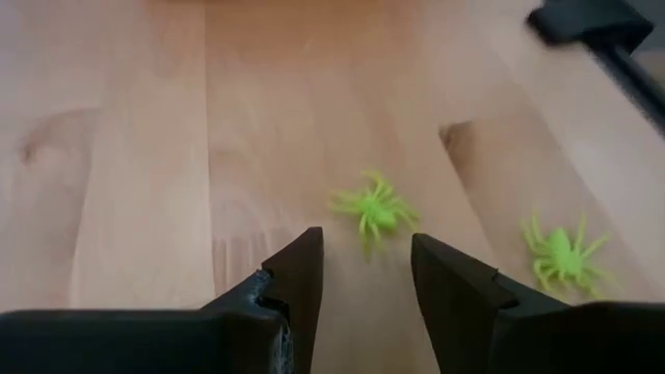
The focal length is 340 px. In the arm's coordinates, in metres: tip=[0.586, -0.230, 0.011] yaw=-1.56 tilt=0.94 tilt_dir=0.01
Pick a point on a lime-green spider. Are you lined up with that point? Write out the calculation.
Lime-green spider: pixel (374, 211)
Spot straight below the gripper: (366, 249)
Offset right in the image ~ 0.003 m
Offset up in the image ~ 0.013 m
Image right, in the arm's axes = (cos(yaw), sin(yaw)) = (cos(-1.56), sin(-1.56)) = (0.011, -1.000)
Image up, in the arm's axes = (-sin(yaw), cos(yaw)) = (1.000, 0.011)
Move = offset right * image right + offset up * image up = 0.003 * (0.011, -1.000) + 0.013 * (1.000, 0.011) = (0.013, -0.003) m
New position = tip + move = (0.586, -0.230) + (0.013, -0.003) = (0.599, -0.233) m
Length of the move = sqrt(0.013**2 + (-0.003)**2) = 0.013 m
Lined up (within 0.02 m)? 0.013 < 0.02, so yes
